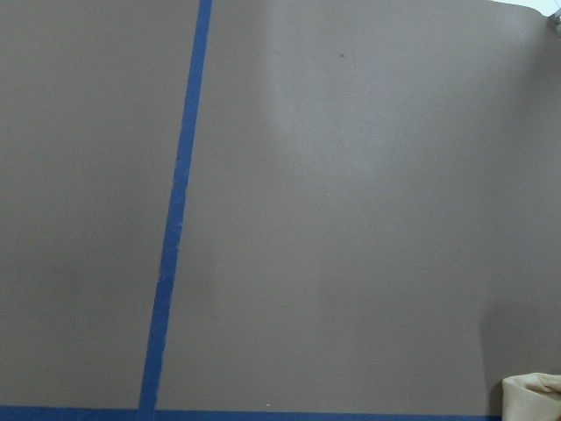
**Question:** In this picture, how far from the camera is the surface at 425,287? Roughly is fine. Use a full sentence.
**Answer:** In camera coordinates, the surface at 425,287 has a depth of 30 centimeters.

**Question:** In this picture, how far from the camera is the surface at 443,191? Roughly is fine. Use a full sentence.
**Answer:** In camera coordinates, the surface at 443,191 has a depth of 33 centimeters.

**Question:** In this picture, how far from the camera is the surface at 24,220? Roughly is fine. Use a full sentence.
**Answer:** In camera coordinates, the surface at 24,220 has a depth of 25 centimeters.

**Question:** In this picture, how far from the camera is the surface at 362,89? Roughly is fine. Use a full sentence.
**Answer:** In camera coordinates, the surface at 362,89 has a depth of 34 centimeters.

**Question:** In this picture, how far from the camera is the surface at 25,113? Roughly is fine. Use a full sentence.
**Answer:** In camera coordinates, the surface at 25,113 has a depth of 27 centimeters.

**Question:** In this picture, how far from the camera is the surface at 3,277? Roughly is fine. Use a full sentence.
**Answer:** In camera coordinates, the surface at 3,277 has a depth of 23 centimeters.

